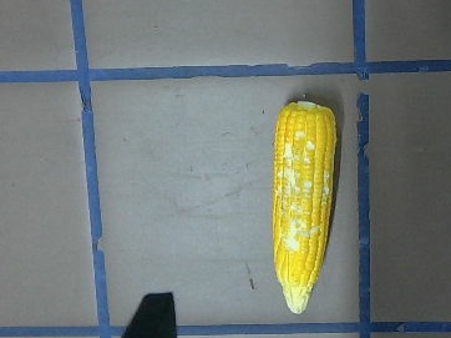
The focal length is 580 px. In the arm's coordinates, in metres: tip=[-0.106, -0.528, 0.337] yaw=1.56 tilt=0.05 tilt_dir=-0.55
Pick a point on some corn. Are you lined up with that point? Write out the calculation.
Corn: at (305, 207)
Where the gripper would land: (327, 112)
Offset right in the image ≈ -0.017 m
Offset up in the image ≈ -0.071 m
Image right, in the arm's axes = (cos(yaw), sin(yaw)) = (cos(1.56), sin(1.56)) = (0.011, 1.000)
Image up, in the arm's axes = (-sin(yaw), cos(yaw)) = (-1.000, 0.011)
Move = offset right × image right + offset up × image up = -0.017 × (0.011, 1.000) + (-0.071) × (-1.000, 0.011) = (0.071, -0.018) m
Goal = tip + move = (-0.106, -0.528) + (0.071, -0.018) = (-0.035, -0.546) m
Distance to move = √(0.071² + (-0.018)²) = 0.073 m
Lined up (within 0.02 m)? 0.073 ≥ 0.02, so no
